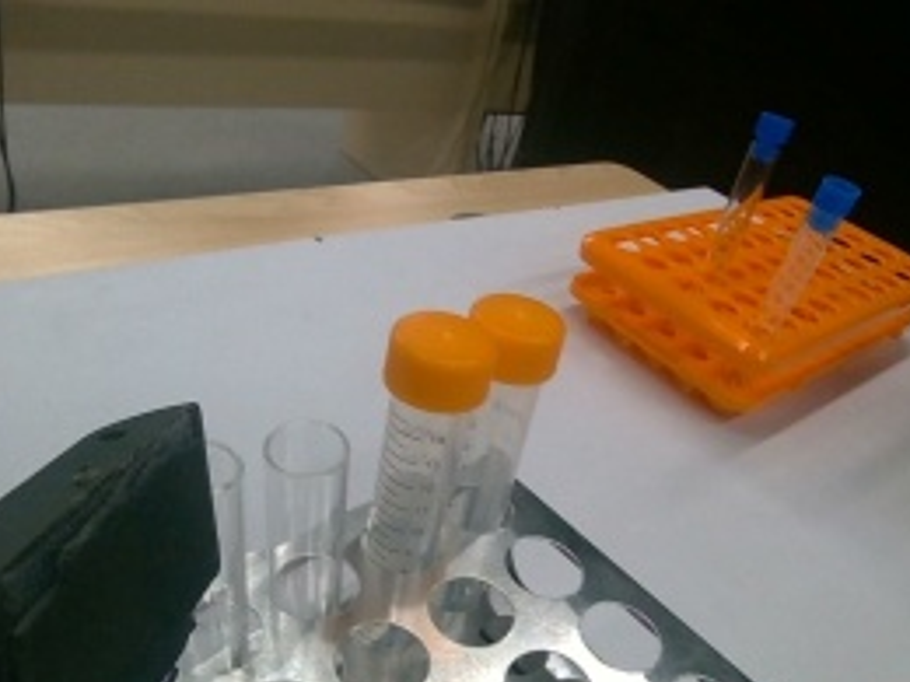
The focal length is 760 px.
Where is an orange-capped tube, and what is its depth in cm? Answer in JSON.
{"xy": [442, 354], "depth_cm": 14.1}
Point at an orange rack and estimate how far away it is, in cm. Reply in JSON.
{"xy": [673, 306], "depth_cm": 37.8}
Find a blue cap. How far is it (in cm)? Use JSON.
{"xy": [834, 201], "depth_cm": 31.3}
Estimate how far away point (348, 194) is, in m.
0.542
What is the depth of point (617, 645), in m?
0.166
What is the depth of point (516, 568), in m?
0.177
